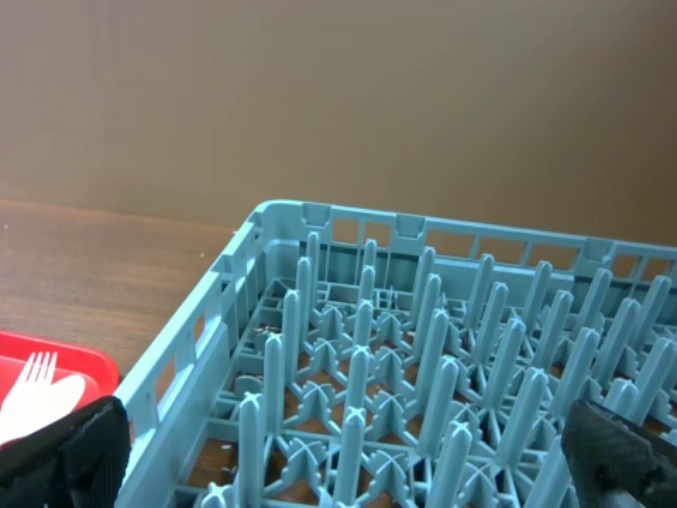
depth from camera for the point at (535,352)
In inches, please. 16.4
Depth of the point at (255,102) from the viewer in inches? 22.2
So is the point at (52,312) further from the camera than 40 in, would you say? Nope
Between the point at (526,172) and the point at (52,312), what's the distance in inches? 21.3
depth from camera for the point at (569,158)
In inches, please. 21.6
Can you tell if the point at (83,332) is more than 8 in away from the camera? Yep
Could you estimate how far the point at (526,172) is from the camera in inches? 22.1
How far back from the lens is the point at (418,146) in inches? 22.2
